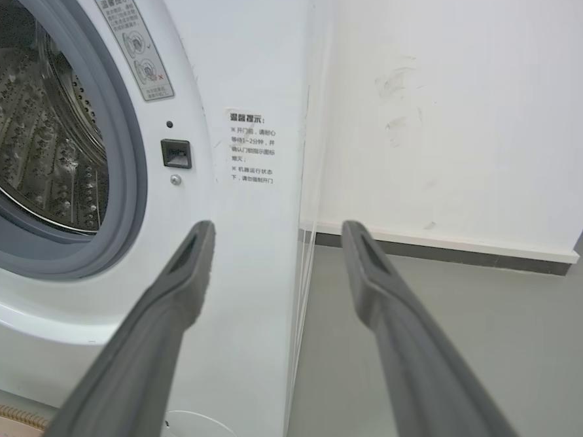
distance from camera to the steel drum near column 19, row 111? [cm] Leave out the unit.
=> 56.4
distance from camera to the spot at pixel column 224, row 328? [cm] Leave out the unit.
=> 30.9
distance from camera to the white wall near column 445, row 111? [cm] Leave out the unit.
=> 73.6
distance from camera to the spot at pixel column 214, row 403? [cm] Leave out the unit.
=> 39.0
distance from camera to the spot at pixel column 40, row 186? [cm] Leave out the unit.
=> 55.6
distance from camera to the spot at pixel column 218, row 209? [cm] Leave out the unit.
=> 23.9
